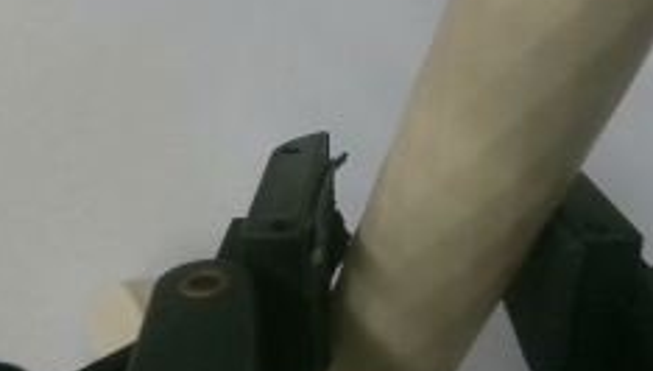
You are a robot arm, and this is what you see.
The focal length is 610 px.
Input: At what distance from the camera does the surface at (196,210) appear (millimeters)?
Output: about 212 millimeters
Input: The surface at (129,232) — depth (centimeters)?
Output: about 21.2 centimeters
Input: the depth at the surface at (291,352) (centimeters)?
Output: about 8.1 centimeters
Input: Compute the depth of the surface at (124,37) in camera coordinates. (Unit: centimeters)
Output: about 25.3 centimeters
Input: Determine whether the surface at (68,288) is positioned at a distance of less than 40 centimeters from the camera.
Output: yes
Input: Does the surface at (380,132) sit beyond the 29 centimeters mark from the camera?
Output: no
